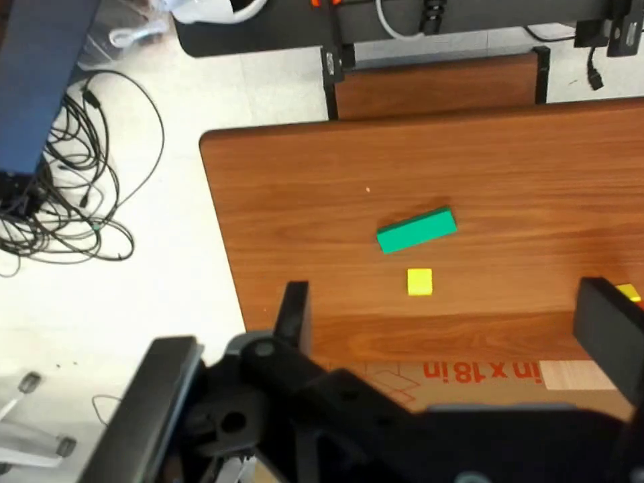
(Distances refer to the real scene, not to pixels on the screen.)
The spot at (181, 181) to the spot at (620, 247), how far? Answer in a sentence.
As the crow flies, the spot at (181, 181) to the spot at (620, 247) is 1.218 metres.
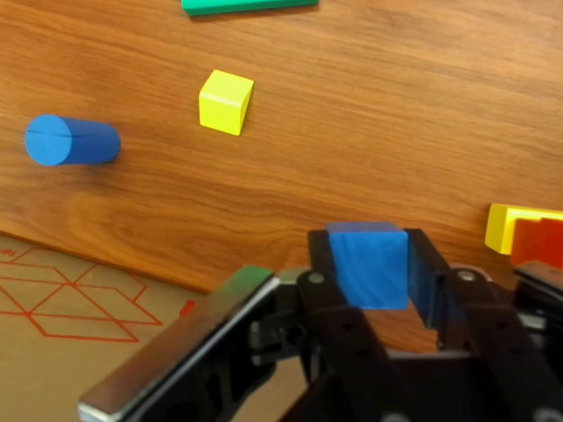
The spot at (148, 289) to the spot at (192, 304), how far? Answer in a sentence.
As the crow flies, the spot at (148, 289) to the spot at (192, 304) is 0.038 metres.
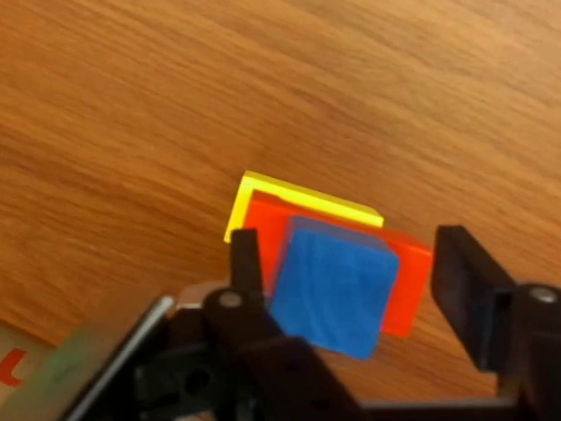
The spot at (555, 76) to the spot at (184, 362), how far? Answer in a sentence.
As the crow flies, the spot at (555, 76) to the spot at (184, 362) is 0.224 metres.
